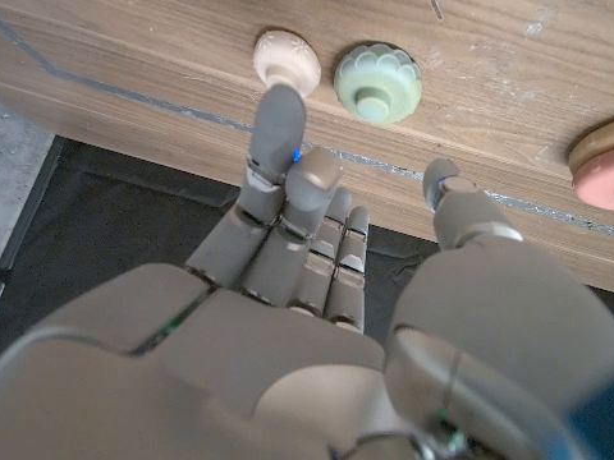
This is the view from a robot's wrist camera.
Distance from camera: which is greater, the point at column 349, row 162 or the point at column 264, row 27?
Answer:
the point at column 349, row 162
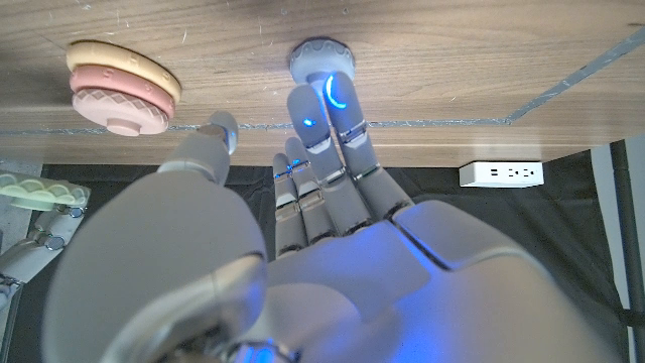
Distance from camera: which is greater, the point at column 242, row 65 or the point at column 461, row 197?
Answer:
the point at column 461, row 197
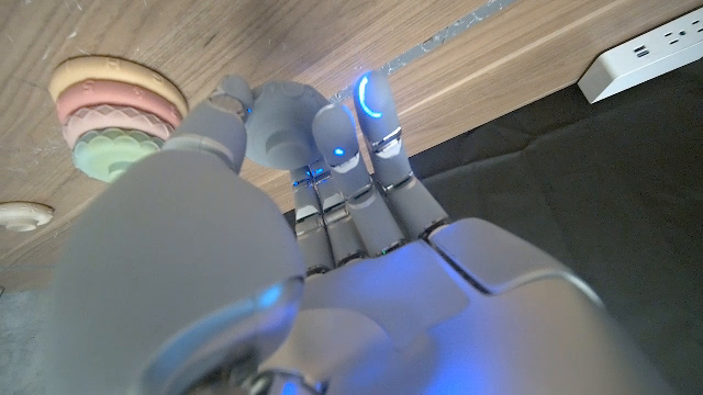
Distance from camera: which is greater, the point at column 313, row 79 or the point at column 78, row 29?
Answer:
the point at column 313, row 79
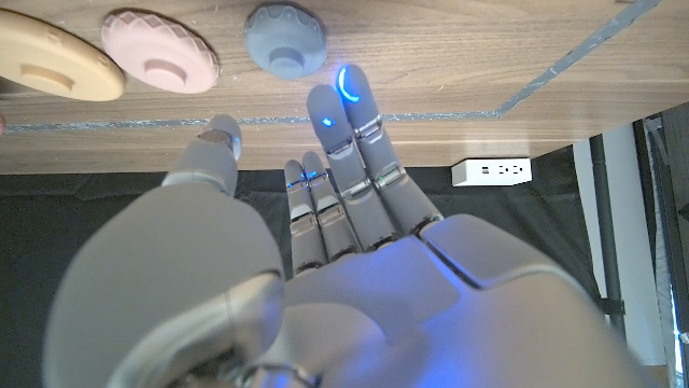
Distance from camera: which is greater, the point at column 571, row 175 or the point at column 59, row 129?
Answer:
the point at column 571, row 175
